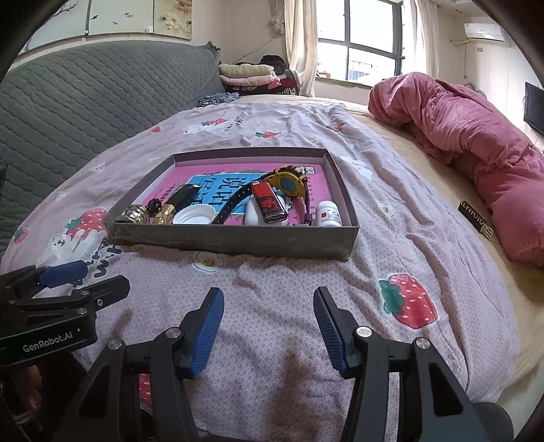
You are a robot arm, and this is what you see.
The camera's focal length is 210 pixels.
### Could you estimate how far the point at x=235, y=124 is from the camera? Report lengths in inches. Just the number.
24.0

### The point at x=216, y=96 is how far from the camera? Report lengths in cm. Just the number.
123.4

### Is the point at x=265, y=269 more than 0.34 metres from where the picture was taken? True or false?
false

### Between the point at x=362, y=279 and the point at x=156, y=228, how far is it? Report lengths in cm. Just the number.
21.0

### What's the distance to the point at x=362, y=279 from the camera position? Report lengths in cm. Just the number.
17.5

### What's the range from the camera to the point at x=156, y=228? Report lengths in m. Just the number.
0.195

